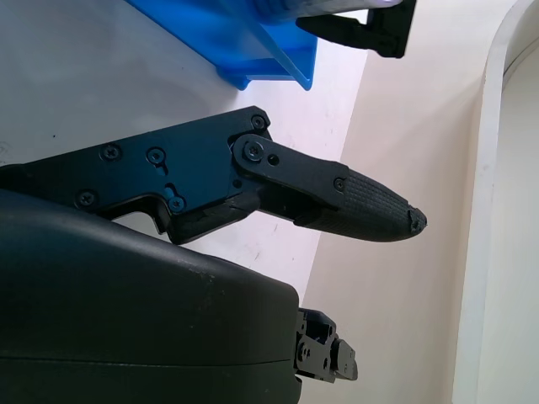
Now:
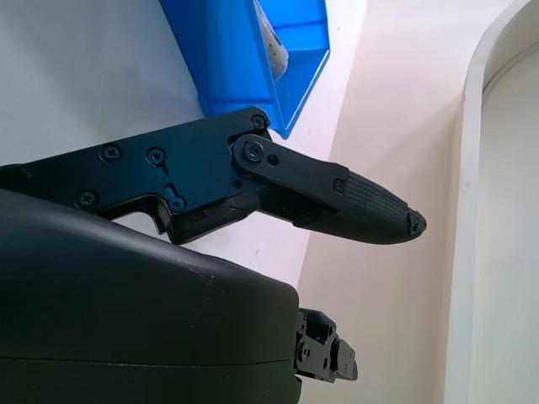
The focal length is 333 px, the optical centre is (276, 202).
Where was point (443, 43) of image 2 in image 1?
[464, 24]
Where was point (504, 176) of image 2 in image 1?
[523, 161]
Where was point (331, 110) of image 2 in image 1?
[348, 93]
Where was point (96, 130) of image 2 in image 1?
[128, 105]
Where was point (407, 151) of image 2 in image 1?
[423, 135]
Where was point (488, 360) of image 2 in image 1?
[500, 344]
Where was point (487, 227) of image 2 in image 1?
[503, 213]
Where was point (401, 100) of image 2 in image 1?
[418, 84]
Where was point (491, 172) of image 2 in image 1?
[509, 158]
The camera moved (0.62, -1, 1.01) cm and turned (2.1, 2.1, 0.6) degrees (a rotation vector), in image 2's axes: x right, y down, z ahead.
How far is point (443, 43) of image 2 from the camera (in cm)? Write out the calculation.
In image 1: (464, 24)
Lens distortion: small
Corrected for the turn = (464, 24) rotated by (-2.1, -2.1, -0.6) degrees = (443, 41)
Disparity in y = 41 - 43 = -2 px, too small to triangulate
Depth ≈ 77.4 cm
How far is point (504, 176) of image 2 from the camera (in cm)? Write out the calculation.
In image 1: (523, 161)
Lens distortion: small
Corrected for the turn = (523, 161) rotated by (-2.1, -2.1, -0.6) degrees = (503, 172)
Disparity in y = 172 - 176 = -4 px, too small to triangulate
Depth ≈ 67.1 cm
